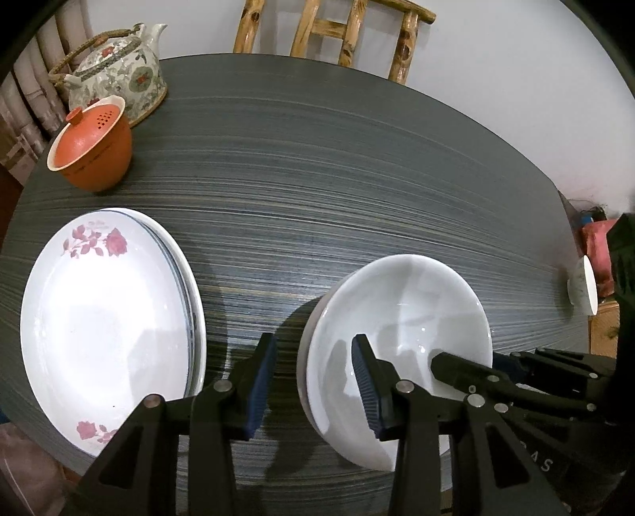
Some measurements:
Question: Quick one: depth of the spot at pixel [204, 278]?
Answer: The spot at pixel [204, 278] sits about 15.7cm away.

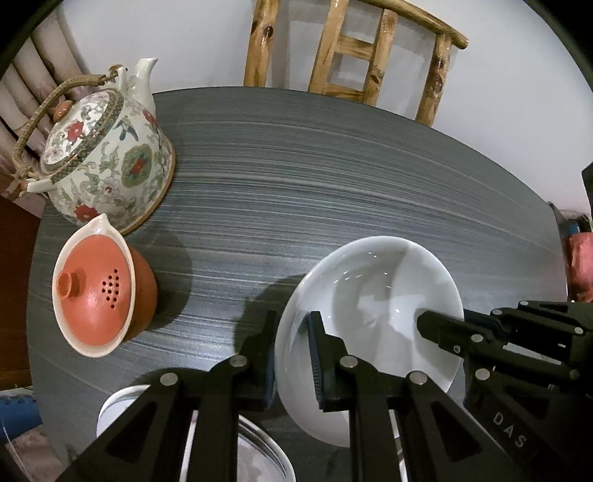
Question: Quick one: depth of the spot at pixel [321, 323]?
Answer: The spot at pixel [321, 323] sits about 10.2cm away.

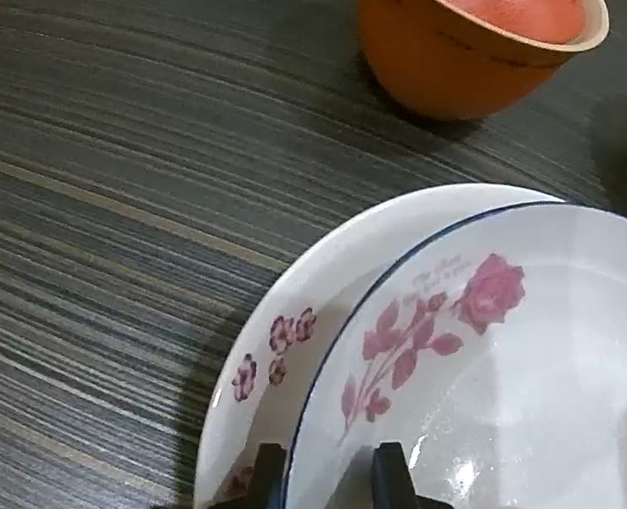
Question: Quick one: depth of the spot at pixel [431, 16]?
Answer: The spot at pixel [431, 16] sits about 13.7cm away.

